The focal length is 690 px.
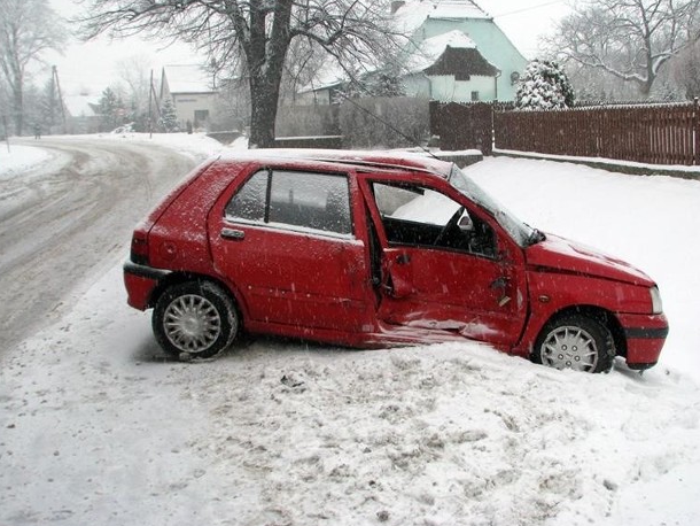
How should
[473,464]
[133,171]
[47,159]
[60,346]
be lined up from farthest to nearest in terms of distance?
[47,159], [133,171], [60,346], [473,464]

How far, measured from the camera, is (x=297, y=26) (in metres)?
19.7

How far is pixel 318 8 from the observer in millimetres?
19053

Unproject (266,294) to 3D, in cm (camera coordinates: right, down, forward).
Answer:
(-66, 25, 541)

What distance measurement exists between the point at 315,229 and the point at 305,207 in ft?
0.67

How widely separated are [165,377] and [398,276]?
1918 mm

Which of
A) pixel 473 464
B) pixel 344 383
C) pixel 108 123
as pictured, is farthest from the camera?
pixel 108 123

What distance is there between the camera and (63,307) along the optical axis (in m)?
7.16

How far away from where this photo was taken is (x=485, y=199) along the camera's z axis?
5567mm

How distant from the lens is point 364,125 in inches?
954

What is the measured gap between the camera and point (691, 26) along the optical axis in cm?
4712

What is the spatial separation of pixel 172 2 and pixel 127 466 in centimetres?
1725

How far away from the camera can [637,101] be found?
1319 inches

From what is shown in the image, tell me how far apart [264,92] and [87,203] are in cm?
653

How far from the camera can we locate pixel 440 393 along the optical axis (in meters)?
4.50

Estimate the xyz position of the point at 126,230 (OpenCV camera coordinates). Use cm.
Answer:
(-389, -57, 1197)

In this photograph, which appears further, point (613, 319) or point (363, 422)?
point (613, 319)

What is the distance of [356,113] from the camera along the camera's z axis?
24.2 metres

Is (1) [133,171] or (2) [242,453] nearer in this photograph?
(2) [242,453]

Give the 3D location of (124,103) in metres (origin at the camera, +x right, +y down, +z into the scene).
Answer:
(-25.35, -17.87, 77.23)

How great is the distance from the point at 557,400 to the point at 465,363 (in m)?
0.72

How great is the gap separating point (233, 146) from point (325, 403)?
30220mm

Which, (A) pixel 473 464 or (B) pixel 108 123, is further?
(B) pixel 108 123
